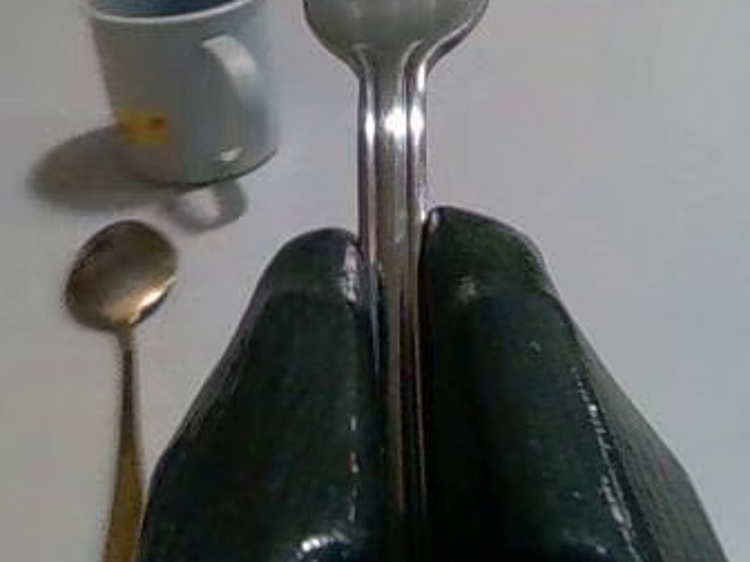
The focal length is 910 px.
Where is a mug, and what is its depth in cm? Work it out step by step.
Pixel: (179, 30)
Opposite edges: (105, 86), (268, 59)
Apparent size = sqrt((268 - 105)^2 + (86 - 59)^2) = 165 px
Real size: about 6.7 cm
Distance from the camera = focal length * real size / apparent size = 910 * 6.7 / 165 = 37.0 cm
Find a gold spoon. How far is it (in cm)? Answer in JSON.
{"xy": [123, 268], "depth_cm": 33.2}
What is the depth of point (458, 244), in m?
0.084
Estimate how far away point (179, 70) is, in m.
0.358
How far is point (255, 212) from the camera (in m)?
0.365
